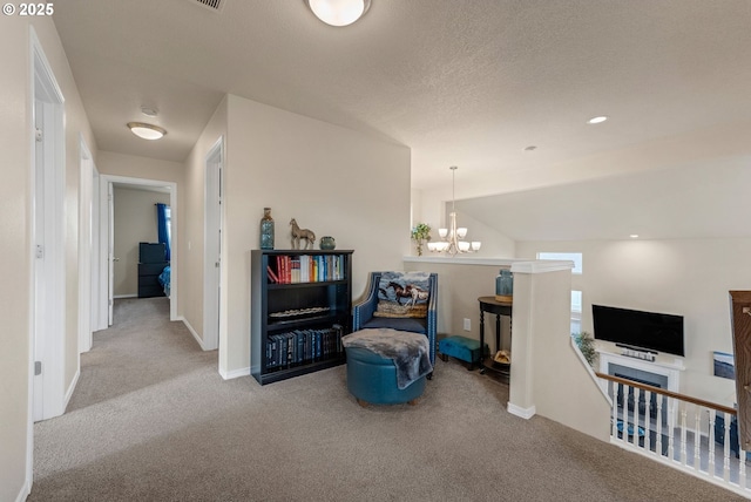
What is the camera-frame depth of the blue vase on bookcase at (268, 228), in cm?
281.2
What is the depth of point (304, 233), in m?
3.04
